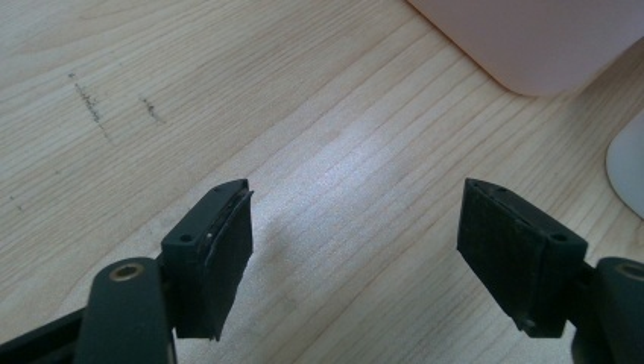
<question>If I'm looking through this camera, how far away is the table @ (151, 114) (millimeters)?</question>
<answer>144</answer>
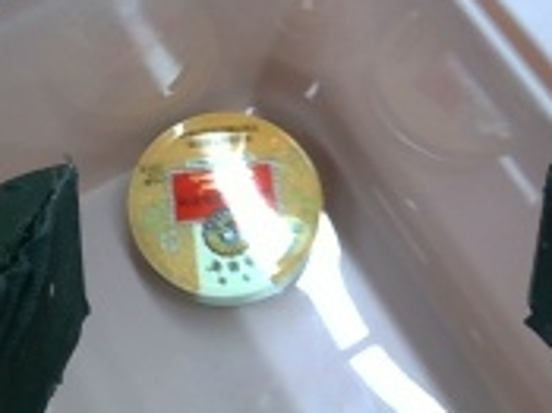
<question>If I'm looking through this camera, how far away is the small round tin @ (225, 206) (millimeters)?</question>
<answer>244</answer>
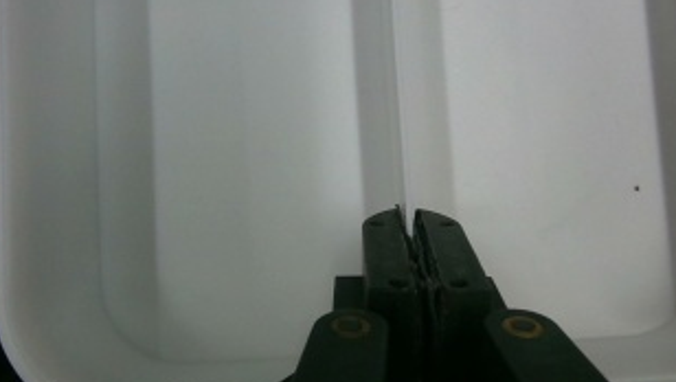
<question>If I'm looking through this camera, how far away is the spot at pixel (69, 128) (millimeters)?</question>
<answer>177</answer>
